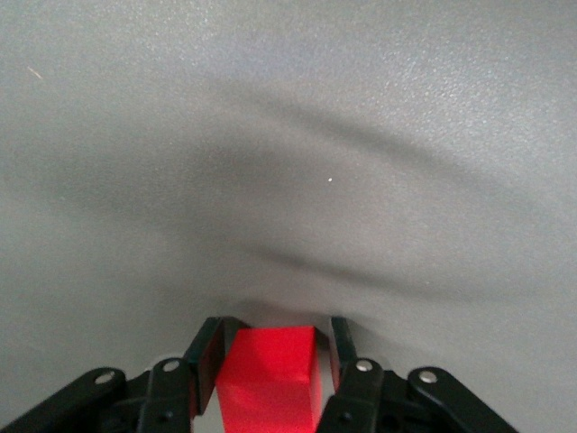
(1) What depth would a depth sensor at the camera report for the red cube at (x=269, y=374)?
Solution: Roughly 0.127 meters
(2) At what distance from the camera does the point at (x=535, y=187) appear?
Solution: Roughly 0.136 meters
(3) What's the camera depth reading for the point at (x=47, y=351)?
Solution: Roughly 0.169 meters
